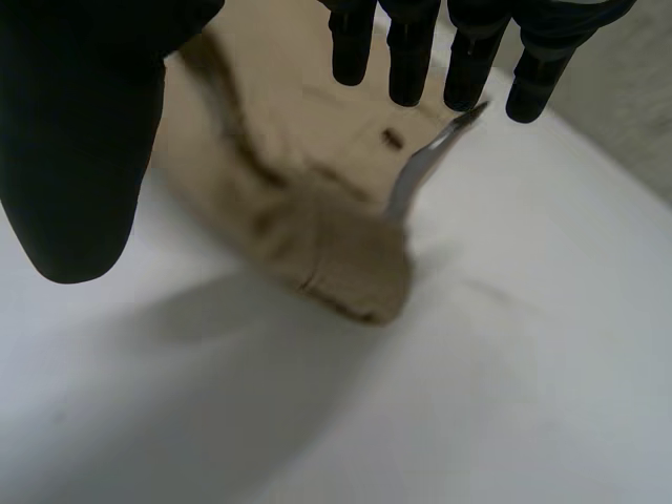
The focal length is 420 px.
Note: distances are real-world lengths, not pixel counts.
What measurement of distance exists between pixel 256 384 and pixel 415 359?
0.077 m

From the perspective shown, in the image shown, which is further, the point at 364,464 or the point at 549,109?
the point at 549,109

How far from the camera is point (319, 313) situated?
0.619 ft

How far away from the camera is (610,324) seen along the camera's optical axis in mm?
287

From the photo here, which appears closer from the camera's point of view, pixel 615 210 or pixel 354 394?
pixel 354 394

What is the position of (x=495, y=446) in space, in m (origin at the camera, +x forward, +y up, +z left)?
(0.179, -0.087, -0.071)

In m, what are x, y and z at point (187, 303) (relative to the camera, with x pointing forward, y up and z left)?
(0.165, -0.022, 0.058)

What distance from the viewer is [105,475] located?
121 mm

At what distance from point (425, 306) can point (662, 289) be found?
0.288 meters

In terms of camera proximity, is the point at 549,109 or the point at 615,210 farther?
the point at 549,109

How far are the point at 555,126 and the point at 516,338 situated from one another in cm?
48.9

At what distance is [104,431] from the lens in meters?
0.128

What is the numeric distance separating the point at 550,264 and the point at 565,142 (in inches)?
13.28

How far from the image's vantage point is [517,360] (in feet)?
0.729

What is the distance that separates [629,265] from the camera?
373 mm

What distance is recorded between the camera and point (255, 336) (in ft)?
0.551

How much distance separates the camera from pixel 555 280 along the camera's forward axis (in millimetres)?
296
